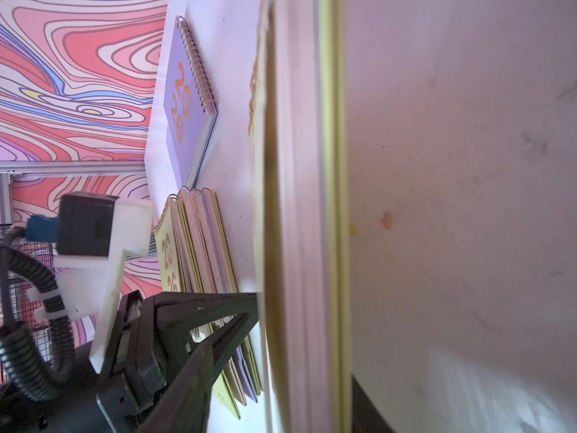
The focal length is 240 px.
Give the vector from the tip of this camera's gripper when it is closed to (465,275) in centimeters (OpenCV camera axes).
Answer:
(7.4, -3.0, 0.2)

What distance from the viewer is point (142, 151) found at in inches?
30.27

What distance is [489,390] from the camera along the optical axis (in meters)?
0.10

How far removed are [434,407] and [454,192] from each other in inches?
3.41

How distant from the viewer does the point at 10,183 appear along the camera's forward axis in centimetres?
61.4

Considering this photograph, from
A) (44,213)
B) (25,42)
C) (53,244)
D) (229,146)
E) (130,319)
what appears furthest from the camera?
(44,213)

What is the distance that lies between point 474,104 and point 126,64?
591mm

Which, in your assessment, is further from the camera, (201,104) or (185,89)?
(185,89)

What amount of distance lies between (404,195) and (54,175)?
38.17 inches

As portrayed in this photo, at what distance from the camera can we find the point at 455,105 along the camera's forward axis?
0.09 metres

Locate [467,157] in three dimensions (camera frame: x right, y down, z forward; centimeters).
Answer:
(6.2, -1.9, 9.2)

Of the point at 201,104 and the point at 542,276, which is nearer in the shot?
the point at 542,276

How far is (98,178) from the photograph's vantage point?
75.7cm

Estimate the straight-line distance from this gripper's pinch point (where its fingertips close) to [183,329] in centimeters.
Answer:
9.7

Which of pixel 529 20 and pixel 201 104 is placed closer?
pixel 529 20

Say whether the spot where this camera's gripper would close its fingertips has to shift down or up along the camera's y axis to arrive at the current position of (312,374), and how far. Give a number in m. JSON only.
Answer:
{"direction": "up", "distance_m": 0.017}

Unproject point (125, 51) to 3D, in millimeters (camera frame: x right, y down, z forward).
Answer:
(-310, -292, 431)

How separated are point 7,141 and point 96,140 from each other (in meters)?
0.19

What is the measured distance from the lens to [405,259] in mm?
113

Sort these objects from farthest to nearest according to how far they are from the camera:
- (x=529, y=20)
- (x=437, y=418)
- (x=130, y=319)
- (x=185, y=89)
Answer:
1. (x=185, y=89)
2. (x=130, y=319)
3. (x=437, y=418)
4. (x=529, y=20)

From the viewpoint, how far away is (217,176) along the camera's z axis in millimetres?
279

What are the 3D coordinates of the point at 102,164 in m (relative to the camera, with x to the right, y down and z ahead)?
(-0.622, -0.161, 0.750)

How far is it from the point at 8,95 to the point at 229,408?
2.271ft

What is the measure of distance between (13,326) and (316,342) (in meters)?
0.13

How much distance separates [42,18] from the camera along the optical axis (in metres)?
0.34

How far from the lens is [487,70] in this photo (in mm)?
85

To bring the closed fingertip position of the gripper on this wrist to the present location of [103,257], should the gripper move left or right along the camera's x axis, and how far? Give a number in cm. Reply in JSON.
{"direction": "left", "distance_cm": 10.2}
